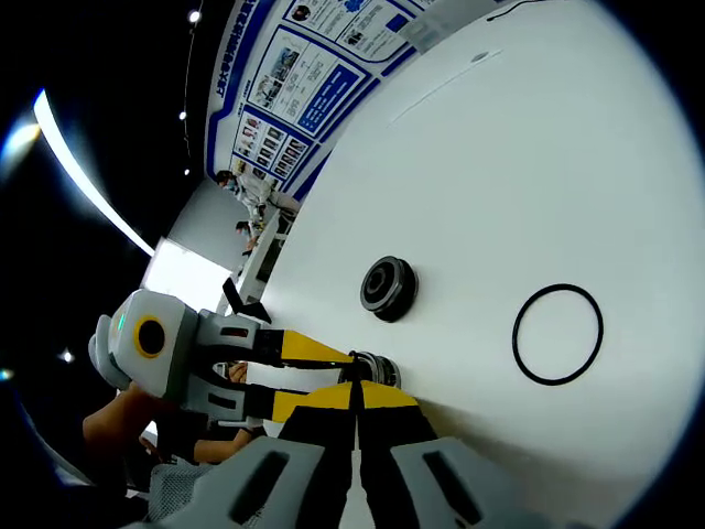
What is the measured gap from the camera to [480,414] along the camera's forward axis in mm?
79

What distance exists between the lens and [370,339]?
16.8 centimetres

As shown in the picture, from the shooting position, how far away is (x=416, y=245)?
0.569ft

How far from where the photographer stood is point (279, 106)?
204.6 centimetres

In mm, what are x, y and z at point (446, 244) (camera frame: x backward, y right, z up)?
(-147, 60, 19)

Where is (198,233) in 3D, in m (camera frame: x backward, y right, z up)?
(-3.536, -2.908, 0.739)

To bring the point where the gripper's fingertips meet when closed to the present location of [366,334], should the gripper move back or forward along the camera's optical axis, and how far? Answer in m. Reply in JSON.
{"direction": "forward", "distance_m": 0.050}

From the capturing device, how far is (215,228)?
3694mm

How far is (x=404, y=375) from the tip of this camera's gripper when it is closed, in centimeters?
2.4

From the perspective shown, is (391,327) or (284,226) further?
(284,226)

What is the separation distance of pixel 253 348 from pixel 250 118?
3.174 metres

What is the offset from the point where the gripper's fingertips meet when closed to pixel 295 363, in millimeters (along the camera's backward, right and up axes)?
(-8, -42, 6)

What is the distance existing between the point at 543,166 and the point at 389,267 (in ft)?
0.410

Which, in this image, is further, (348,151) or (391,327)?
(348,151)

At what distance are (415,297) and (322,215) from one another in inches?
14.27

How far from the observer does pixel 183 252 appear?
333.4 centimetres

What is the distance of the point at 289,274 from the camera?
1.561 feet

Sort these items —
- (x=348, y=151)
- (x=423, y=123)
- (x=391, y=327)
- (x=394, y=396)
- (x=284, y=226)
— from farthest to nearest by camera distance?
(x=284, y=226) > (x=348, y=151) > (x=423, y=123) > (x=391, y=327) > (x=394, y=396)

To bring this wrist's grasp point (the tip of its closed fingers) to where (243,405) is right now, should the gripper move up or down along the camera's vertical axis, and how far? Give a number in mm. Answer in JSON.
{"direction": "down", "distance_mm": 21}

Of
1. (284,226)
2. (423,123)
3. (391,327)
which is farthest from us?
(284,226)

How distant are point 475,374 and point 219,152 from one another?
13.625 feet

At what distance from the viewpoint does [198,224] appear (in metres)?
3.552

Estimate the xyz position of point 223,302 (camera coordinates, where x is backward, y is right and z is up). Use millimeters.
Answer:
(-3507, -2291, -500)

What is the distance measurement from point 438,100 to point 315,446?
0.394 metres

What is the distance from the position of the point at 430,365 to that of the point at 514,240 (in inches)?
3.22

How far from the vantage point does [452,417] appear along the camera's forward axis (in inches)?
3.51
